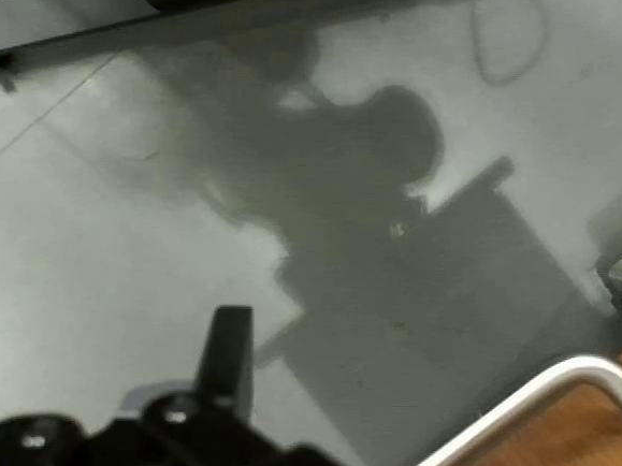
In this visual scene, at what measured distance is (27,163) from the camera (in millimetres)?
1056

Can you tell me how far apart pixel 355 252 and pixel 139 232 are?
0.288 metres

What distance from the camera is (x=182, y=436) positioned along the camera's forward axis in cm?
10.9

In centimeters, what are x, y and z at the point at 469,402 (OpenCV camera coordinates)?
(21.0, 22.4, 102.9)

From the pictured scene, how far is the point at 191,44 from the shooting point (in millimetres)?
1032

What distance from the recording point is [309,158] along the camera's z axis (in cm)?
102.7

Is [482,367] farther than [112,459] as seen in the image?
Yes

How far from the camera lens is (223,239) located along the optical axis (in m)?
1.044

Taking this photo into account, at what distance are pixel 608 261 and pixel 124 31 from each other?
0.690 metres

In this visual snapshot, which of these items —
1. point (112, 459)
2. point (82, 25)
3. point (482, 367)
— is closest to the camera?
point (112, 459)

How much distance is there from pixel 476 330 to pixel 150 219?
0.453 metres

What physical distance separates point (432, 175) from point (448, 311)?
0.179 metres

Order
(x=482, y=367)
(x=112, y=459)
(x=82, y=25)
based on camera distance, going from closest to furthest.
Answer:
(x=112, y=459) → (x=82, y=25) → (x=482, y=367)

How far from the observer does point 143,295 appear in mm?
1056

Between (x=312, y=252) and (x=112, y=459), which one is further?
(x=312, y=252)

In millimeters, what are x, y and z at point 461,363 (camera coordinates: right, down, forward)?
(198, 172, 1027)

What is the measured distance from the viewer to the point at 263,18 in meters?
1.019

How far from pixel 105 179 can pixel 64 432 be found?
0.976m

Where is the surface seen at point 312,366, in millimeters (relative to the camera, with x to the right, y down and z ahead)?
(2, 179, 1046)

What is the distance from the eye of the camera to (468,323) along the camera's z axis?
1.023 m

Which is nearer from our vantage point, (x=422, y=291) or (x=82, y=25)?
(x=82, y=25)

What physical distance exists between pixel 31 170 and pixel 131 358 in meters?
0.283

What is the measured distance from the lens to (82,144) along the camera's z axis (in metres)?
1.050
